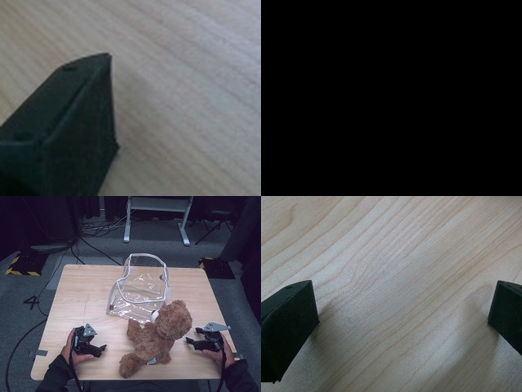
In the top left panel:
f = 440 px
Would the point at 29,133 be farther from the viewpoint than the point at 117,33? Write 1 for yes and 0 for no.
0
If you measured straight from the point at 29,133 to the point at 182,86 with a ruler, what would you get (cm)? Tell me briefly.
5.3 cm or so.
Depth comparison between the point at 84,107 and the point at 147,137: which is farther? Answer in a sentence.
My answer is the point at 147,137.
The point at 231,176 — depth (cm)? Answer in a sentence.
I'd say 10.3 cm.
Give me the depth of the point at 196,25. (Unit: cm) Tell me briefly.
Approximately 12.0 cm.
